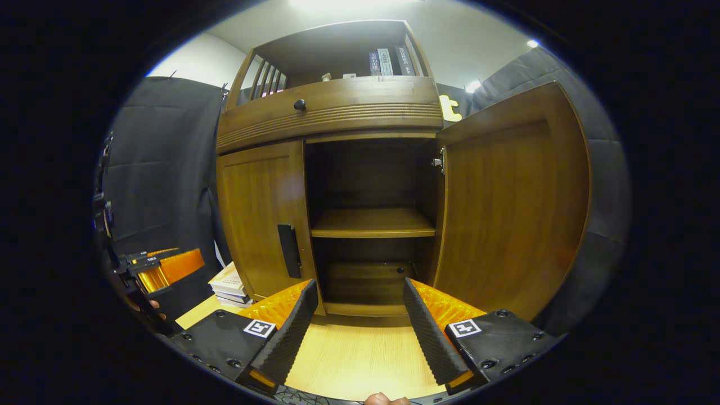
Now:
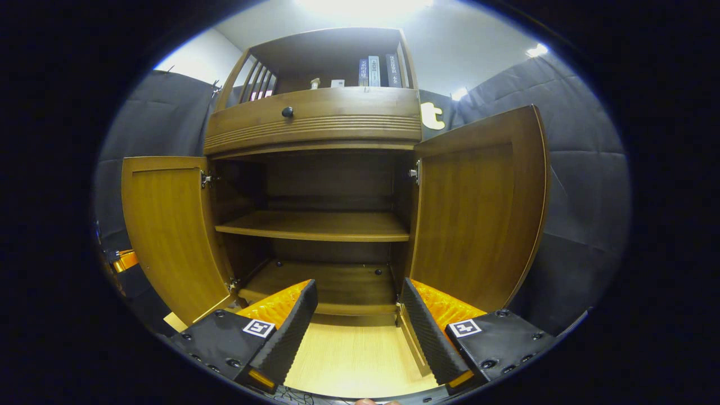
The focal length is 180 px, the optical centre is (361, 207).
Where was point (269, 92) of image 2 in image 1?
[279, 90]
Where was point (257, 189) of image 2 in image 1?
hidden
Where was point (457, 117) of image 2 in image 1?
[473, 109]
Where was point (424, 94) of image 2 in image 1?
[439, 87]
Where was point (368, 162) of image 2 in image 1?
[388, 156]
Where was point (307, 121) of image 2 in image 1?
[321, 112]
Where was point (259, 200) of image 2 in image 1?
hidden
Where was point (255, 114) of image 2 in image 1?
[266, 109]
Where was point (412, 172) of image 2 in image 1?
[436, 161]
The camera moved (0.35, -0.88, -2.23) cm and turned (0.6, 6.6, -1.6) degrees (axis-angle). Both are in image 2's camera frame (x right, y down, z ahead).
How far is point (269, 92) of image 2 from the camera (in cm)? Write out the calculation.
In image 1: (279, 90)
Lens distortion: too large to triangulate
Depth by eye ≈ 52.1 cm
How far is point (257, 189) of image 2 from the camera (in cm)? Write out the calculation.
In image 1: hidden, so can't triangulate
Depth by eye ≈ 54.2 cm
